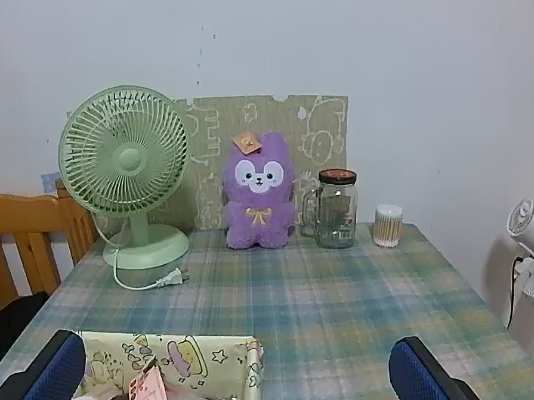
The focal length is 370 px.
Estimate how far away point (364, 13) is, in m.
0.62
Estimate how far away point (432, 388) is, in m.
0.08
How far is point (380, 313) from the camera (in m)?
0.48
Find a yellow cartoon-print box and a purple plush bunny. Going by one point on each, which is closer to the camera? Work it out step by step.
Yellow cartoon-print box: pixel (219, 368), depth ≈ 32.1 cm
Purple plush bunny: pixel (259, 211), depth ≈ 67.4 cm
Compare the depths: 32.1 < 67.4
Answer: yellow cartoon-print box
